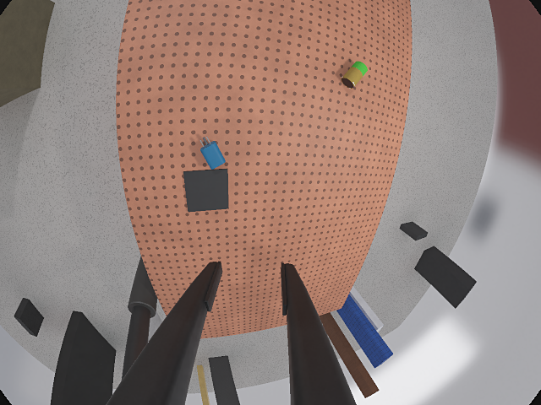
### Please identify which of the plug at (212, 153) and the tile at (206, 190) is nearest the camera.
the plug

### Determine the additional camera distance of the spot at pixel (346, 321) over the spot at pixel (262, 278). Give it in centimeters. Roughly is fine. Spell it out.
eighty-five centimetres

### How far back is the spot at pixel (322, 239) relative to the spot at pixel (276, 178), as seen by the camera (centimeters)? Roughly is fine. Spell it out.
twelve centimetres

